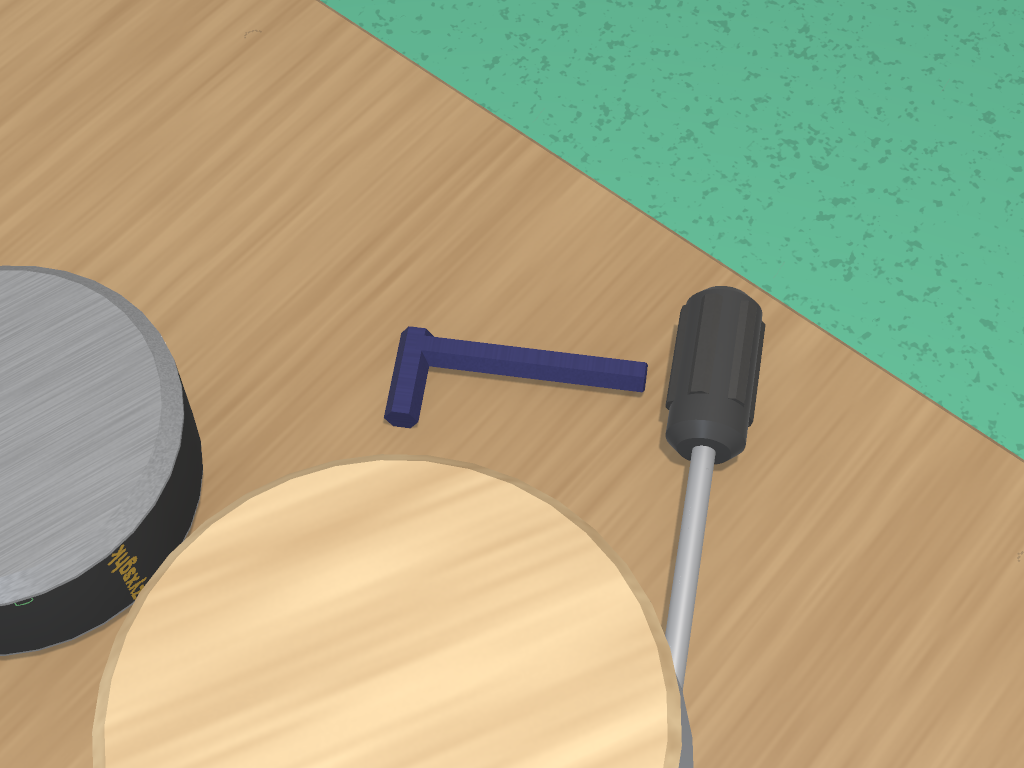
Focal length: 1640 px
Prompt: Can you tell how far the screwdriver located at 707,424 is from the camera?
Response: 0.373 m

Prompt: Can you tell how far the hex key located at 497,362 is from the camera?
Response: 0.395 m

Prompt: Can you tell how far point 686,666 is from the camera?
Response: 0.363 m

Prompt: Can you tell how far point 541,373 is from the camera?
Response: 0.395 m

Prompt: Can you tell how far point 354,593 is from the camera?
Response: 0.221 m

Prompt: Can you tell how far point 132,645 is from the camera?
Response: 0.218 m

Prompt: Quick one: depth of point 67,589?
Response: 0.343 m

